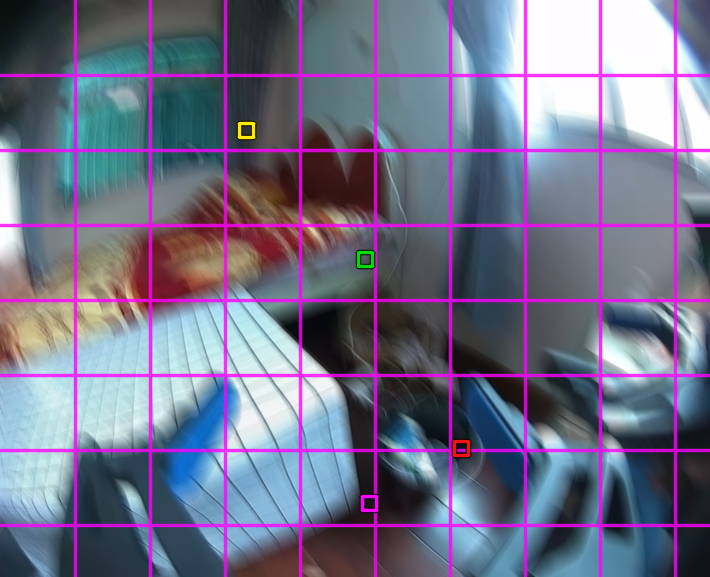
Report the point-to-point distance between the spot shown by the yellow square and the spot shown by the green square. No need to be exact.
Approximately 1.67 m.
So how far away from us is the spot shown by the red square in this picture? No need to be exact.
Approximately 0.55 m.
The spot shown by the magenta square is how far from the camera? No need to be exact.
Approximately 0.58 m.
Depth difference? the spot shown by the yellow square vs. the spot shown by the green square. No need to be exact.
Approximately 0.65 m.
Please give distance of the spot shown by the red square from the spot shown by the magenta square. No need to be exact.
Approximately 0.28 m.
